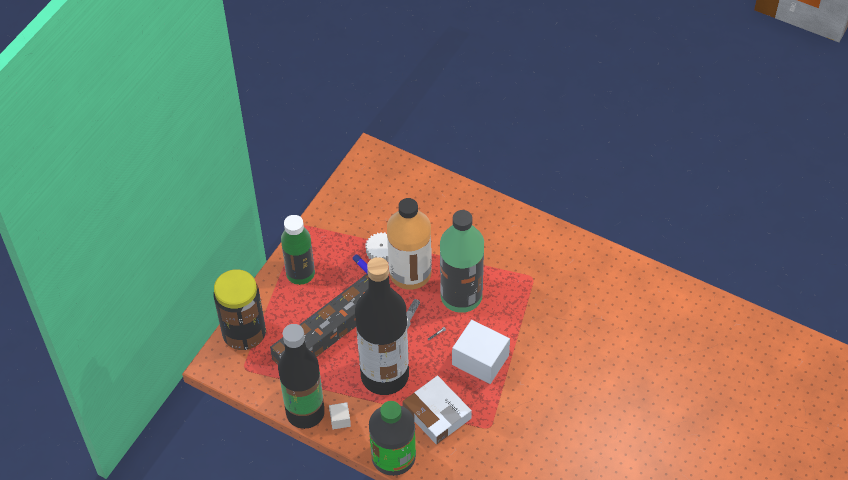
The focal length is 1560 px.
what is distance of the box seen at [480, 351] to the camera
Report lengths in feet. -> 7.9
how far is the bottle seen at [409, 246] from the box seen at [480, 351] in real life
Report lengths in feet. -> 0.6
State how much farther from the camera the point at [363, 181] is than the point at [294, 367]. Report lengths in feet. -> 1.3
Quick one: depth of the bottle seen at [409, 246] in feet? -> 8.0
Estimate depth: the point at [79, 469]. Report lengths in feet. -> 10.0
